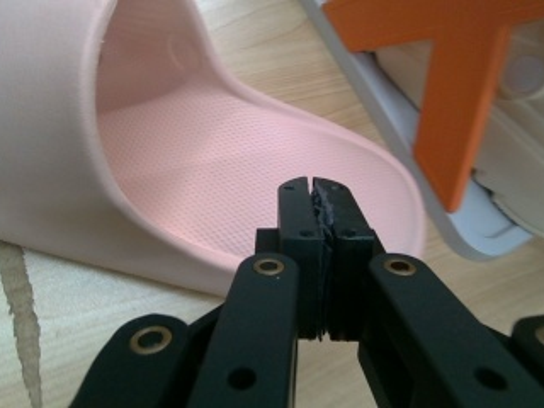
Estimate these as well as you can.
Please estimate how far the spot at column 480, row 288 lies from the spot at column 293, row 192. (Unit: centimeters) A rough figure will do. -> 15 centimeters
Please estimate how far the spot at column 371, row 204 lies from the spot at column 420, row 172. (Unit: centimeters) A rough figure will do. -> 5 centimeters
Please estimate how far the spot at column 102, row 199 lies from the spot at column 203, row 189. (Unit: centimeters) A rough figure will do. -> 4 centimeters
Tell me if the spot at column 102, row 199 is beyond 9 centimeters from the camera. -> yes
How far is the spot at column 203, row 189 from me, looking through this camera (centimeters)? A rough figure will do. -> 15 centimeters
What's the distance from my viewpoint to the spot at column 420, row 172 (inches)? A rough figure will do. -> 8 inches
